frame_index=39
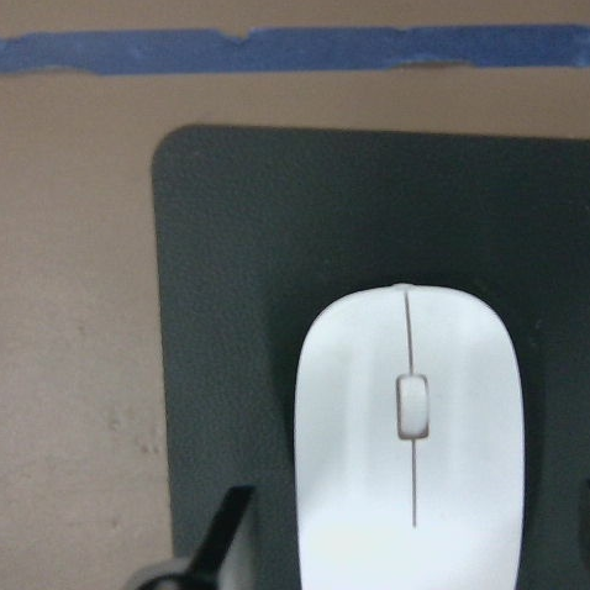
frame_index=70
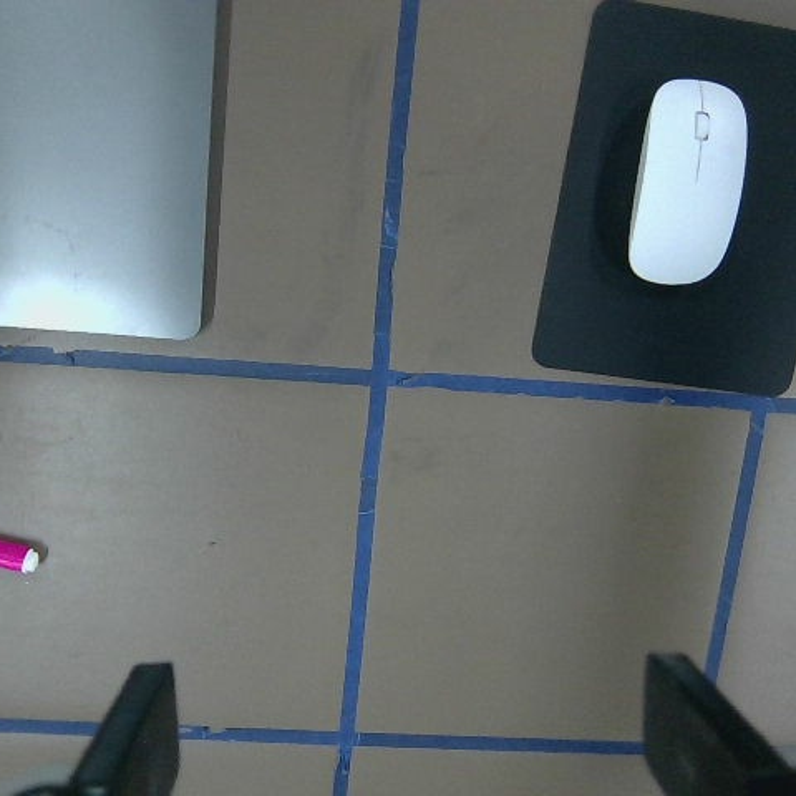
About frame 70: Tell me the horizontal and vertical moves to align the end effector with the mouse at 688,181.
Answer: right 17.5 cm / up 14.7 cm
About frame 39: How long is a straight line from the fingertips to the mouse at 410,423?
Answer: 3.3 cm
